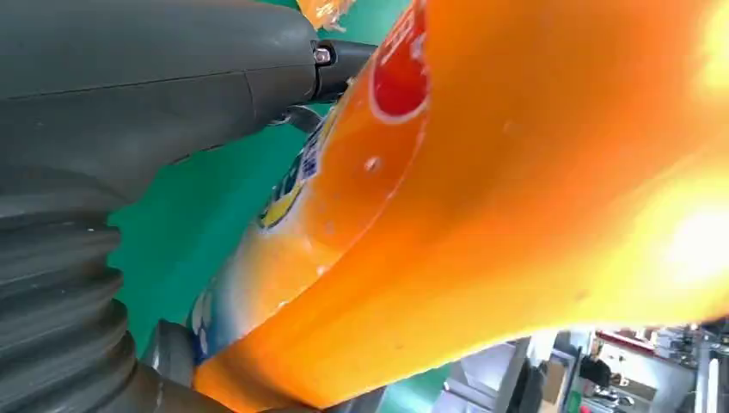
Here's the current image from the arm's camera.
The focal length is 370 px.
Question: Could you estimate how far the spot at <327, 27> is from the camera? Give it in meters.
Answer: approx. 0.355 meters

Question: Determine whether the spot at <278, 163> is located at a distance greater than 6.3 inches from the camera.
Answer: yes

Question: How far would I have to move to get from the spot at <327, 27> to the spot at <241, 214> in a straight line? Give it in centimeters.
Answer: approx. 19.7 centimeters

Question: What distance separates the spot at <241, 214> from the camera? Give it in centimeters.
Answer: approx. 32.7 centimeters

